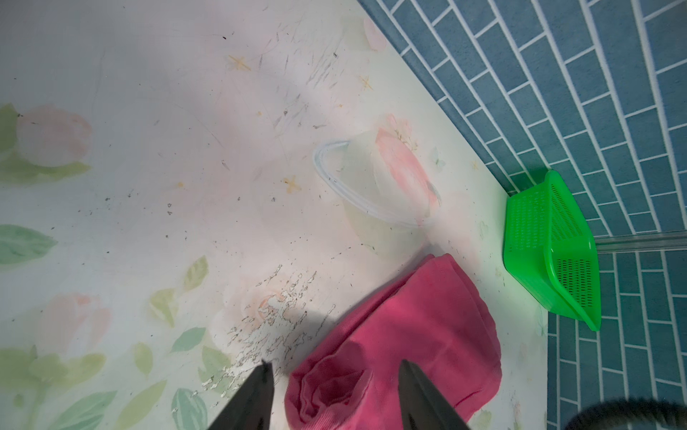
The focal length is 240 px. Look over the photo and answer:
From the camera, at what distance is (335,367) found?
271 mm

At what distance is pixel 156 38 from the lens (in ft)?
0.759

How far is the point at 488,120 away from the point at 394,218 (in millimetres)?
353

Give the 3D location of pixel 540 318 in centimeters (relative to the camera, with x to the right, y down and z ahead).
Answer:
(57.5, 23.3, 67.2)

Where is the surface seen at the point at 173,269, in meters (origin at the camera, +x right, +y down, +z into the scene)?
(-0.144, 0.033, 0.214)

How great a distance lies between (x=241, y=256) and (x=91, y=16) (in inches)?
9.09

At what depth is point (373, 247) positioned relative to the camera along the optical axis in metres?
0.349

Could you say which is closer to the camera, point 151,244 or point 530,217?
point 151,244

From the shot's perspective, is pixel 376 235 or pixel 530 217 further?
pixel 530 217

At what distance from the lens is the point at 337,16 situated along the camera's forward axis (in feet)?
1.222

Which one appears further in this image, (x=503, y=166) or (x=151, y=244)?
(x=503, y=166)

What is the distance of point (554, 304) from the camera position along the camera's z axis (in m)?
0.601

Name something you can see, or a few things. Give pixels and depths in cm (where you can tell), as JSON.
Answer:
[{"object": "pants", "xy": [428, 316], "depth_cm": 36.1}, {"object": "green mesh basket", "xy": [549, 246]}]

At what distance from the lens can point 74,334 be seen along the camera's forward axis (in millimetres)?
175

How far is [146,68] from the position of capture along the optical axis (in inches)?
8.79

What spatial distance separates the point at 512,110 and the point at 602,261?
22.07 inches

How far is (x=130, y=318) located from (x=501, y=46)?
24.33 inches

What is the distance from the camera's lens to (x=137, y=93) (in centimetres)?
21.7
